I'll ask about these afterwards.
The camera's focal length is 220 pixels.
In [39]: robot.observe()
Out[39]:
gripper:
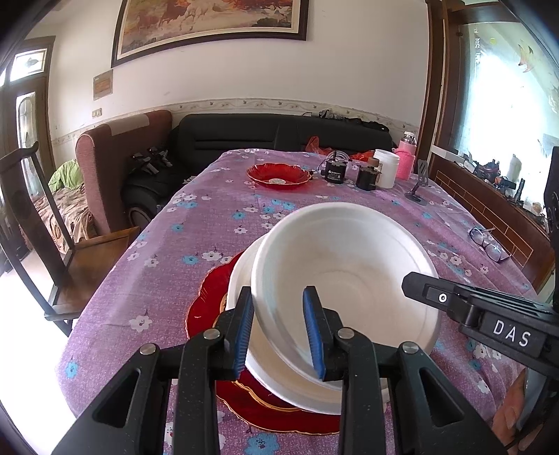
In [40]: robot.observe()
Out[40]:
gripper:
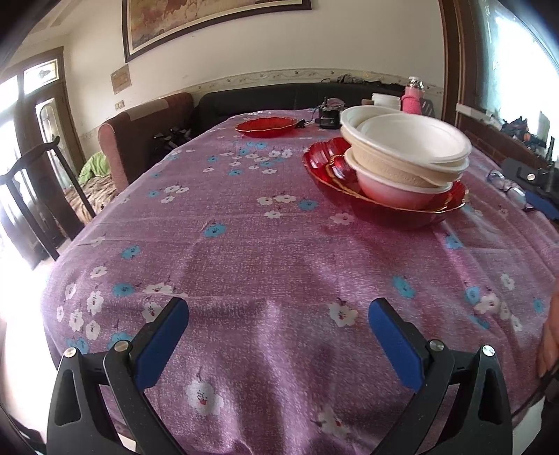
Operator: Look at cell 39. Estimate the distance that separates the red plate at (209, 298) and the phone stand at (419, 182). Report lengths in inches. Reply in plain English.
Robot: Taking depth into account, the red plate at (209, 298) and the phone stand at (419, 182) are 24.7 in apart.
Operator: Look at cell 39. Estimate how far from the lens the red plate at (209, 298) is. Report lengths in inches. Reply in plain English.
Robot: The photo places the red plate at (209, 298) at a depth of 7.4 in.
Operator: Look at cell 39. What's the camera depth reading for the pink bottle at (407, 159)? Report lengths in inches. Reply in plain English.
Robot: Relative to the camera, the pink bottle at (407, 159) sits at a depth of 25.4 in.
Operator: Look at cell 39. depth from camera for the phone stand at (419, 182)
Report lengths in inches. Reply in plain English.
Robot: From where the picture was taken, the phone stand at (419, 182) is about 20.8 in away.
